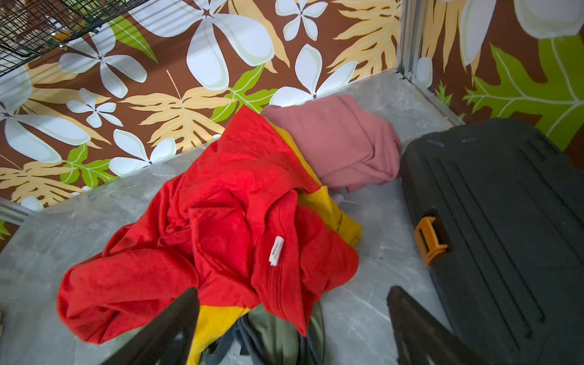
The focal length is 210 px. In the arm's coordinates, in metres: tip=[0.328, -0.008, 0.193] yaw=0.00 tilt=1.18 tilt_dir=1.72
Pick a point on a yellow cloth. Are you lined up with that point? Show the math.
Yellow cloth: at (217, 318)
Going straight down, the gripper lands at: (343, 335)
Offset right in the image: about -0.136 m
Offset up in the image: about 0.016 m
Image right, in the arm's axes = (cos(yaw), sin(yaw)) = (cos(0.00), sin(0.00)) = (1.000, 0.000)
Image up, in the arm's axes = (-sin(yaw), cos(yaw)) = (0.000, 1.000)
Move = offset right * image right + offset up * image up = -0.136 * (1.000, 0.000) + 0.016 * (0.000, 1.000) = (-0.136, 0.016) m
Target = tip + move = (0.328, -0.008) + (-0.136, 0.016) = (0.192, 0.008) m
Length of the move = sqrt((-0.136)^2 + 0.016^2) = 0.137 m
Lined up (within 0.02 m)? 0.137 >= 0.02, so no
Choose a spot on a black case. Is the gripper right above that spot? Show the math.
Black case: at (489, 178)
Going straight down, the gripper lands at: (343, 335)
Offset right in the image: about 0.175 m
Offset up in the image: about 0.113 m
Image right, in the arm's axes = (cos(yaw), sin(yaw)) = (cos(0.00), sin(0.00)) = (1.000, 0.000)
Image up, in the arm's axes = (-sin(yaw), cos(yaw)) = (0.000, 1.000)
Move = offset right * image right + offset up * image up = 0.175 * (1.000, 0.000) + 0.113 * (0.000, 1.000) = (0.175, 0.113) m
Target = tip + move = (0.328, -0.008) + (0.175, 0.113) = (0.503, 0.105) m
Length of the move = sqrt(0.175^2 + 0.113^2) = 0.208 m
Lined up (within 0.02 m)? 0.208 >= 0.02, so no
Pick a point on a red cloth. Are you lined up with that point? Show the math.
Red cloth: at (199, 241)
Going straight down, the gripper lands at: (343, 335)
Offset right in the image: about -0.120 m
Offset up in the image: about 0.071 m
Image right, in the arm's axes = (cos(yaw), sin(yaw)) = (cos(0.00), sin(0.00)) = (1.000, 0.000)
Image up, in the arm's axes = (-sin(yaw), cos(yaw)) = (0.000, 1.000)
Move = offset right * image right + offset up * image up = -0.120 * (1.000, 0.000) + 0.071 * (0.000, 1.000) = (-0.120, 0.071) m
Target = tip + move = (0.328, -0.008) + (-0.120, 0.071) = (0.208, 0.063) m
Length of the move = sqrt((-0.120)^2 + 0.071^2) = 0.139 m
Lined up (within 0.02 m)? 0.139 >= 0.02, so no
